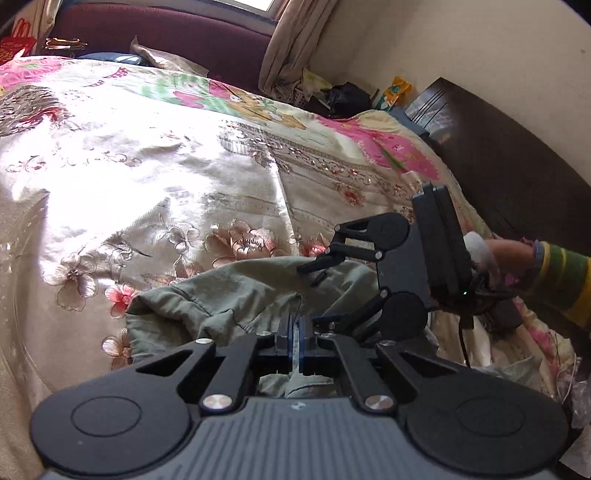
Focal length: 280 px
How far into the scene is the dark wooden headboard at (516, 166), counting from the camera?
0.891 meters.
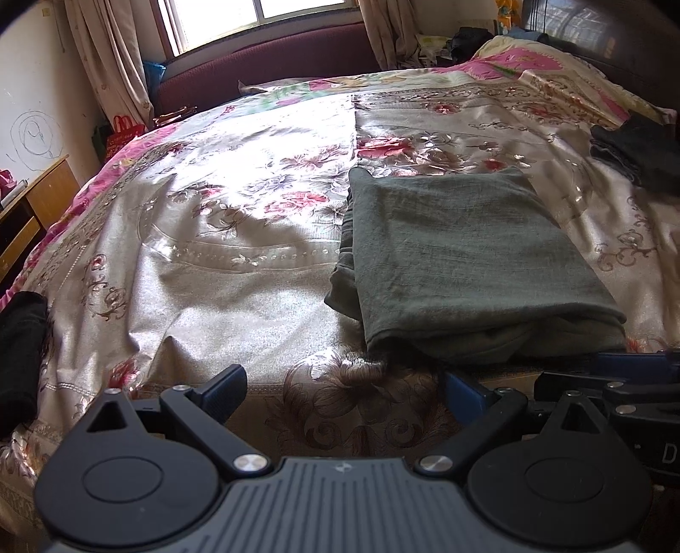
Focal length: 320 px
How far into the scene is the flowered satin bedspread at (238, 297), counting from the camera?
0.279 meters.
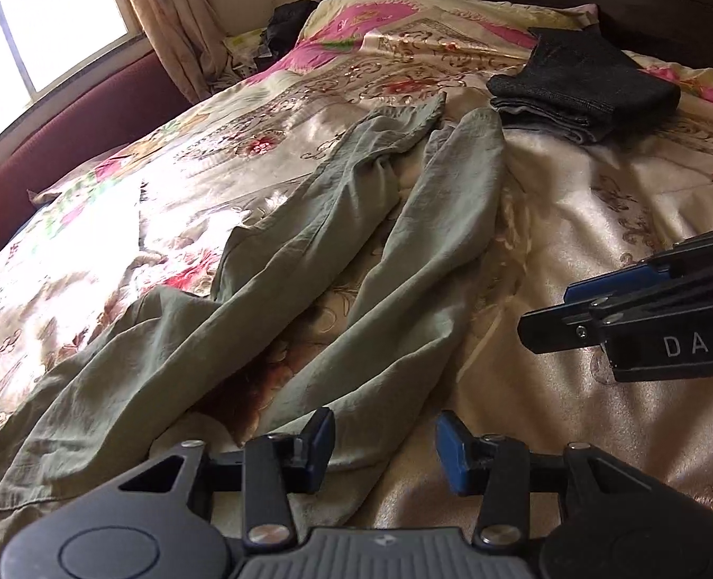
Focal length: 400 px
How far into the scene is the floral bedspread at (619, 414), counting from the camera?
0.156 meters.
